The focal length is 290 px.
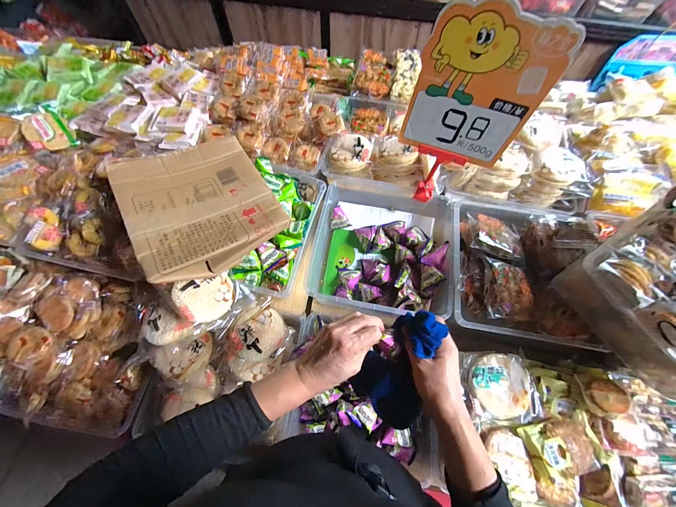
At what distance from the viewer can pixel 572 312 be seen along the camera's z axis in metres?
0.559

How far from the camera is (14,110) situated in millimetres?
677

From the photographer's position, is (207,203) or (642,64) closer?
(207,203)

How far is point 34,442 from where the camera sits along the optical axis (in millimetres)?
1244

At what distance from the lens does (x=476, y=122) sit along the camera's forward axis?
522 mm

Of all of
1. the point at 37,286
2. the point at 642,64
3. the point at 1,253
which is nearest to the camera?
the point at 37,286

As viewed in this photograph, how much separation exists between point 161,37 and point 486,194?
79.67 inches

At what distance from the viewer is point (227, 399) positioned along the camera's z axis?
35.1 centimetres

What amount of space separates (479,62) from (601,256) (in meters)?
0.345

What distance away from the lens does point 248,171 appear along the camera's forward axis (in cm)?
61.2

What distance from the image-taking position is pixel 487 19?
40.1 cm

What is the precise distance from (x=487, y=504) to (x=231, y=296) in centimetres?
47.7

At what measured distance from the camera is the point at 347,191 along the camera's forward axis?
74.3 centimetres

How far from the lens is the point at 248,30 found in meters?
1.596

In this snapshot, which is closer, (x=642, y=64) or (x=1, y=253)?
(x=1, y=253)

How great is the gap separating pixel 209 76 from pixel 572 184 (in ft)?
3.132

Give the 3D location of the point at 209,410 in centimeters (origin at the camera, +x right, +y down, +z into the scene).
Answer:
(-15.3, 18.7, 34.4)

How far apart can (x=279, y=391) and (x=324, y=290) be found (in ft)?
1.164

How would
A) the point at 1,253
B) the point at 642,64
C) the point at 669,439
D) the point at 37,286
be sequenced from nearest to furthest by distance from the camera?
the point at 669,439, the point at 37,286, the point at 1,253, the point at 642,64

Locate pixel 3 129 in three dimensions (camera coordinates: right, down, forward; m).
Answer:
(-0.732, -0.271, 0.632)

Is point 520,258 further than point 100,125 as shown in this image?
No

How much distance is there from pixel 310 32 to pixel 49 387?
181.8cm

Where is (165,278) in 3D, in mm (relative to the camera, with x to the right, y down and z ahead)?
(-279, 41, 467)
